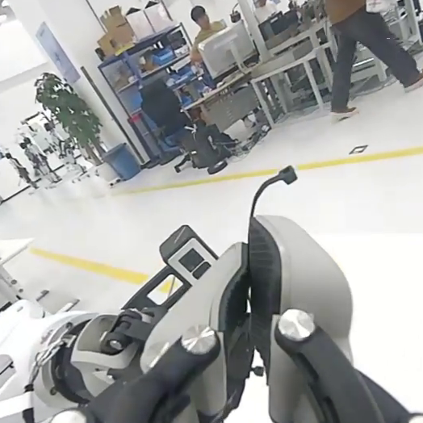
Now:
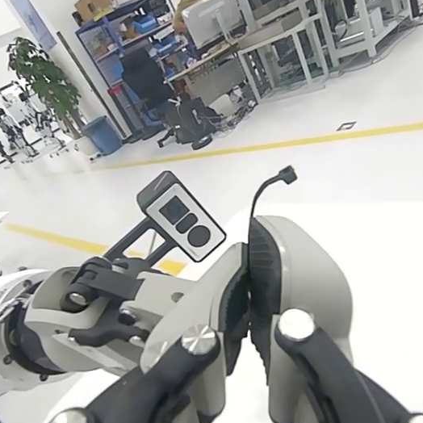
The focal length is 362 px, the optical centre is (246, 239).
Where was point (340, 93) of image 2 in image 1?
[351, 117]
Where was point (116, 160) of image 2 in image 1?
[135, 185]
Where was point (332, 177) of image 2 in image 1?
[345, 200]
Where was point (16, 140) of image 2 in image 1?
[40, 167]
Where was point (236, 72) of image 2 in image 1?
[249, 99]
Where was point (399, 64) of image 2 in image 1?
[410, 87]
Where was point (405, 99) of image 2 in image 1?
[416, 122]
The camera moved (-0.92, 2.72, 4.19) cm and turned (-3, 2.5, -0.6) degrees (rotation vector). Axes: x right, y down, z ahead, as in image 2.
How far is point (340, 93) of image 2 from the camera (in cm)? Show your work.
Match in image 1: (351, 117)
Lens distortion: small
Corrected for the turn = (351, 117) rotated by (3, -2.5, 0.6) degrees = (337, 98)
Shift in y = 98 - 93 = 5 px, too small to triangulate
Depth by eye ≈ 332.8 cm
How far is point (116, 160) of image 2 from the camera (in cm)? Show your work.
Match in image 1: (135, 185)
Lens distortion: small
Corrected for the turn = (135, 185) rotated by (3, -2.5, 0.6) degrees = (117, 163)
Shift in y = 163 - 160 = 3 px, too small to triangulate
Depth by eye ≈ 487.4 cm
